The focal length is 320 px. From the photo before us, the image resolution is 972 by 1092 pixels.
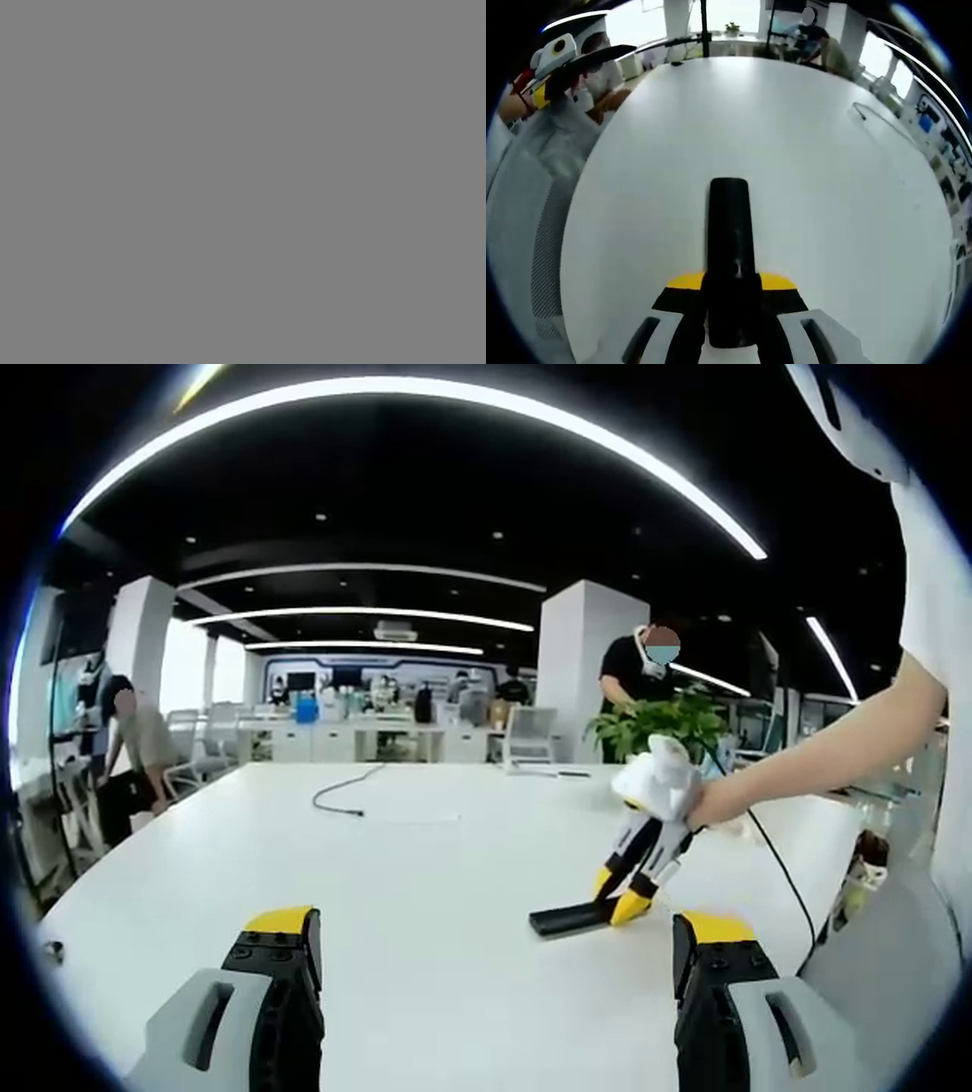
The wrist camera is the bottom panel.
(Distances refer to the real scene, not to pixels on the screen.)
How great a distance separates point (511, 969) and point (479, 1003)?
5.1 centimetres

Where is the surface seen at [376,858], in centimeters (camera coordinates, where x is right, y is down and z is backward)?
(-18.5, 14.9, -42.3)

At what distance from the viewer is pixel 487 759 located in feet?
9.775

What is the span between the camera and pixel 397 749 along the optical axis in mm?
4544

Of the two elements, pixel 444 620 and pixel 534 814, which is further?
pixel 444 620

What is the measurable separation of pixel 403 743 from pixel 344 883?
4.488m

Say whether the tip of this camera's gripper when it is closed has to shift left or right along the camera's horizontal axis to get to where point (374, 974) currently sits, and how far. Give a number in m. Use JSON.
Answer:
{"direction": "left", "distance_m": 0.109}

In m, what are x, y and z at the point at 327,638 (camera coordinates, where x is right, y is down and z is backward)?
(-3.044, -2.052, -4.666)

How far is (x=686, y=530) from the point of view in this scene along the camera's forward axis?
6.022 ft

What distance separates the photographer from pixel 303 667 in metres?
4.662

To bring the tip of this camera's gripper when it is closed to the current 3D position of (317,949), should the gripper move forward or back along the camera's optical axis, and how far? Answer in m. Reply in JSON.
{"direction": "back", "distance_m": 0.042}

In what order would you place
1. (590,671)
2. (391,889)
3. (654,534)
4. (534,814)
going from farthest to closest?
1. (590,671)
2. (654,534)
3. (534,814)
4. (391,889)

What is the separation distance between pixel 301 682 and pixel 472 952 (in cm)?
550.9

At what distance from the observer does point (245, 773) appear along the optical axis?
2.483 feet

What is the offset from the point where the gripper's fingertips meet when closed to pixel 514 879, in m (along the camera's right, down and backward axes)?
(0.018, 0.115, -0.283)

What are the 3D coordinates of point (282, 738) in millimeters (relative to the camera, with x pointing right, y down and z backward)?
(-1857, -144, -2221)

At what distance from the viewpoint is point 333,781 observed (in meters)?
0.795

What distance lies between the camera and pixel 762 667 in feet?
4.391

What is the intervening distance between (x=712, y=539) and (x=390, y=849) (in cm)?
310.6

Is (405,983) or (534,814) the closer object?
(405,983)

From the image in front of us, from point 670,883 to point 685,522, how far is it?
2.754 meters

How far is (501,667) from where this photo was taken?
17.092ft

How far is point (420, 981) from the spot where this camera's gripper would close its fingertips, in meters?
0.180

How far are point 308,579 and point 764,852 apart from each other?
4690 mm

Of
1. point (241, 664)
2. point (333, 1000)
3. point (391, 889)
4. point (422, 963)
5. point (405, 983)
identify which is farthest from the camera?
point (241, 664)

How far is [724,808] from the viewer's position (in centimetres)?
26.6

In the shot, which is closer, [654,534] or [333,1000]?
[333,1000]
